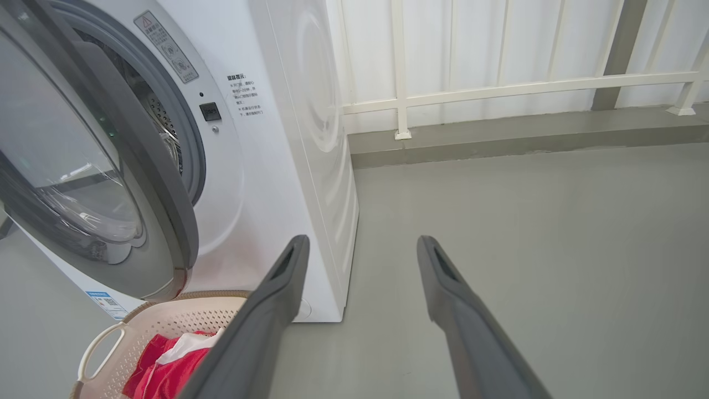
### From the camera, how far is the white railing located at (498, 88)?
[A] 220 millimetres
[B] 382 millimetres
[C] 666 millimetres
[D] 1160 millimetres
D

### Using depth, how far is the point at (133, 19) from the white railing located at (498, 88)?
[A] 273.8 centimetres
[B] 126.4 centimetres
B

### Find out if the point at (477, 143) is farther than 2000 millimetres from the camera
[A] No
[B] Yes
A

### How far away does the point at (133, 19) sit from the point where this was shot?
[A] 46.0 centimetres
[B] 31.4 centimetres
B

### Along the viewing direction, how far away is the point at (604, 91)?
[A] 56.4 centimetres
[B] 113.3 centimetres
B

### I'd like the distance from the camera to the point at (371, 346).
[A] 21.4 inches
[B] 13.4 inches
A

